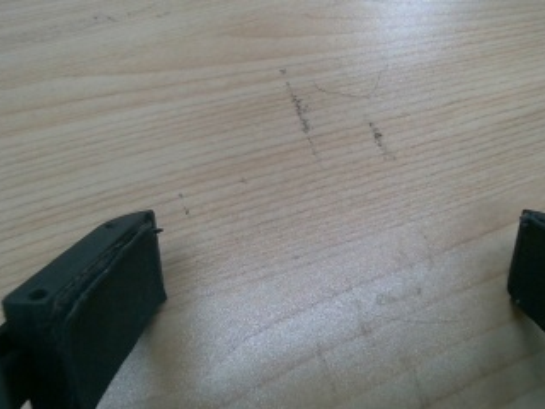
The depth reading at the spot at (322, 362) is 0.090 m.
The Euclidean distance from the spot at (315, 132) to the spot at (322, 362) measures 0.070 m.
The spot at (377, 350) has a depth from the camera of 0.091 m.
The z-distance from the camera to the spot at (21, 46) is 0.147 m.
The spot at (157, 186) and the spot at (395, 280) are 0.076 m apart.
